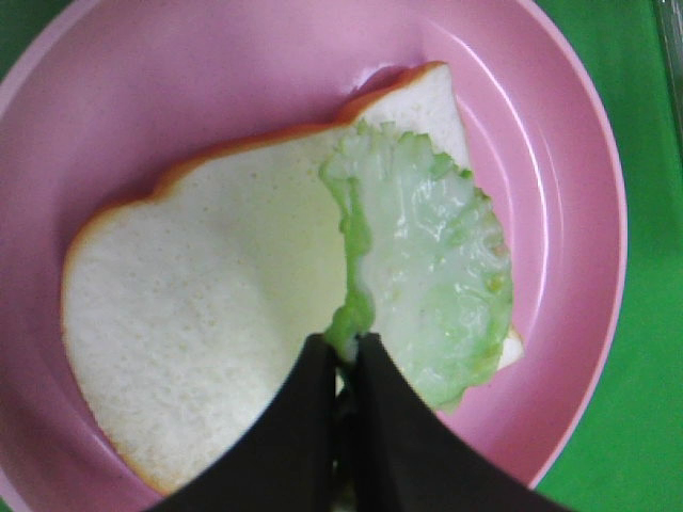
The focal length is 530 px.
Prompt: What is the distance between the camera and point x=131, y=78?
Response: 14.3 cm

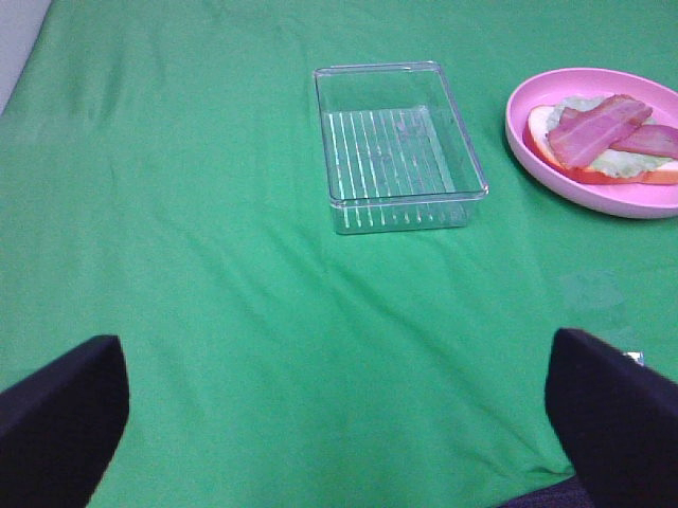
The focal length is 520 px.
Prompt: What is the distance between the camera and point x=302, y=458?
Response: 34.1 cm

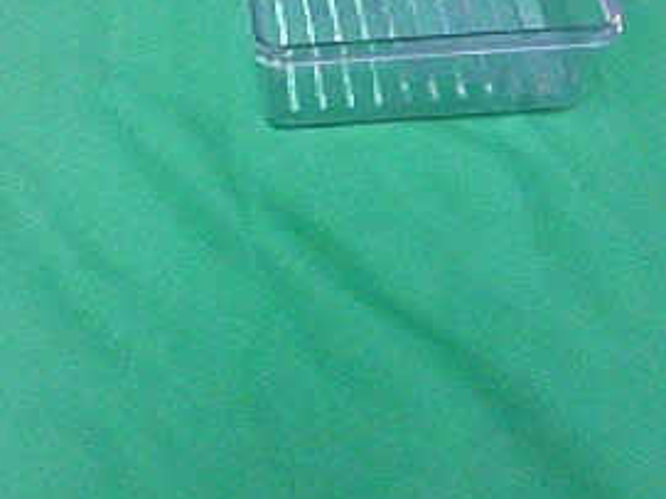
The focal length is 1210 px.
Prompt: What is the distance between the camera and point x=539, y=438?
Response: 39.5 cm

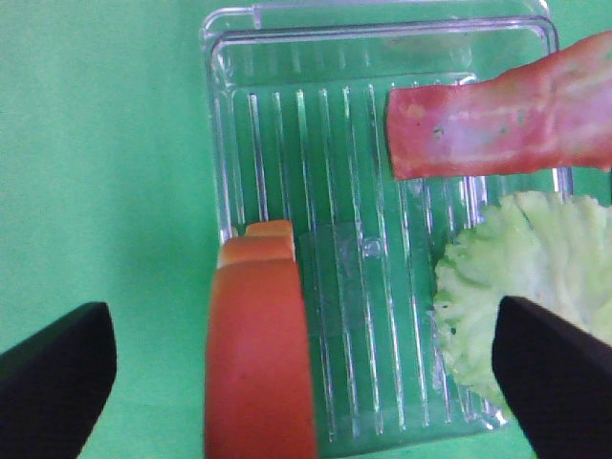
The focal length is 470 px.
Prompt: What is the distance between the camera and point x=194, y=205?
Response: 21.1 cm

